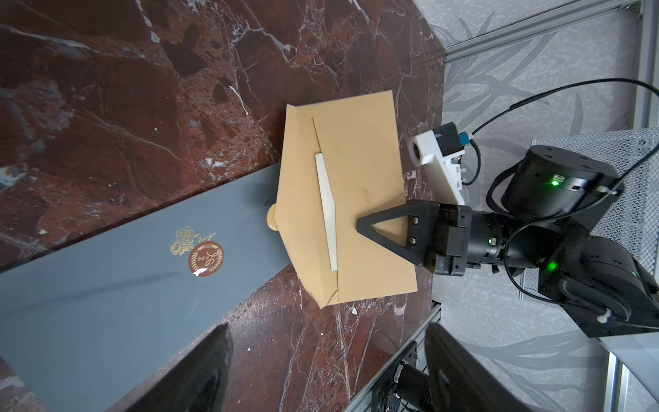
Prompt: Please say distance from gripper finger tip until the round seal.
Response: 15.5 centimetres

